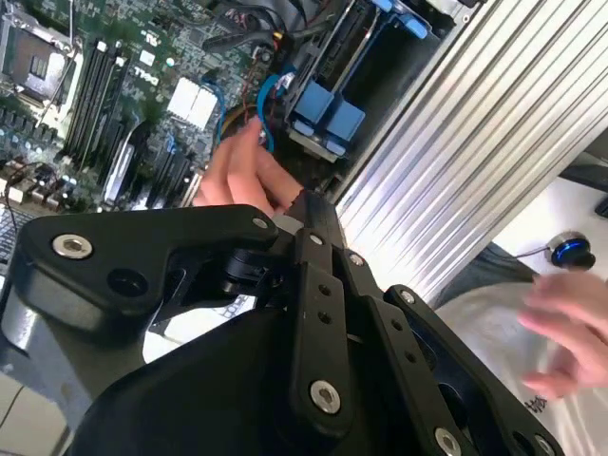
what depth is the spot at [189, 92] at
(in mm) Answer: 412 millimeters
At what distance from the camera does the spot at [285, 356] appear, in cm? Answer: 7.3 centimeters
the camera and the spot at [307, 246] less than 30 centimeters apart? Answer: Yep
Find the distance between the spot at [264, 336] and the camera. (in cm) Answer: 8.1 centimeters
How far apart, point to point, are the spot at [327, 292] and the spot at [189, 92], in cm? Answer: 38.0 centimeters
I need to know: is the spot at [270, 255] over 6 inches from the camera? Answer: Nope
